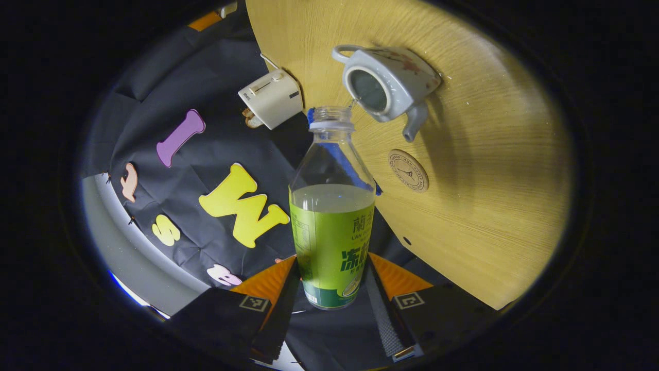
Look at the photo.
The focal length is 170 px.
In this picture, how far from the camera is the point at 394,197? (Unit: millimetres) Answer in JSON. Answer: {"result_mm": 450}
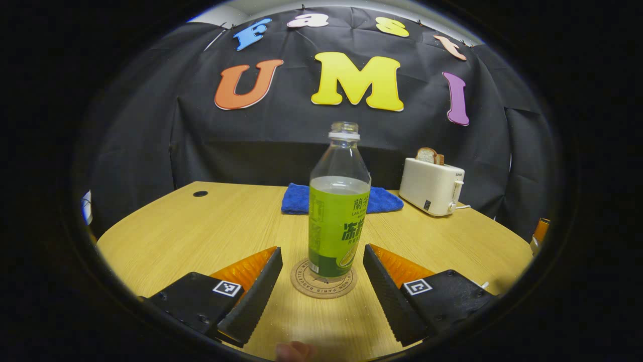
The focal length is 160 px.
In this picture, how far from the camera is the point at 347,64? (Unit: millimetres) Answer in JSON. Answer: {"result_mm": 438}
